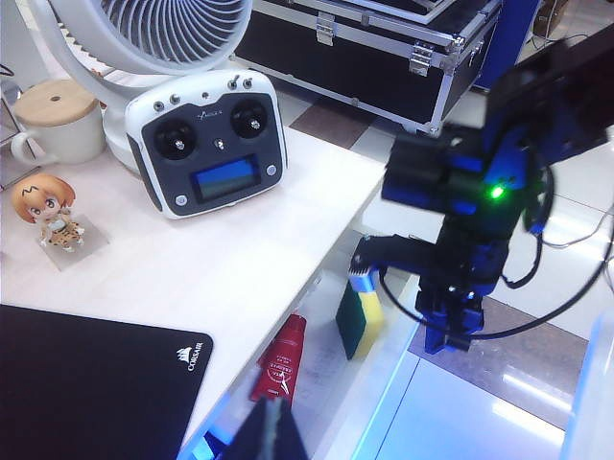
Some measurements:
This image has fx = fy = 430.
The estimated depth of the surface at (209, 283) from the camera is 49.0 centimetres.
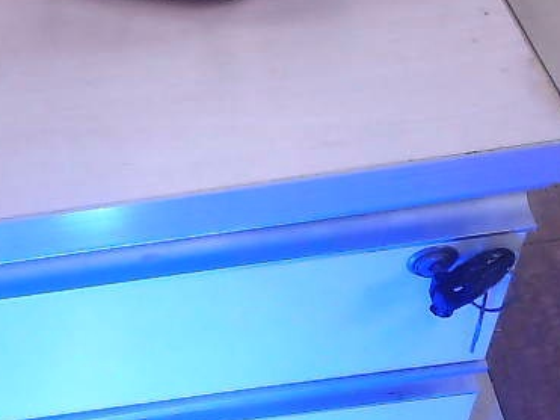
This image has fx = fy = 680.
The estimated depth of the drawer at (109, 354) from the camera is 34.9 centimetres.
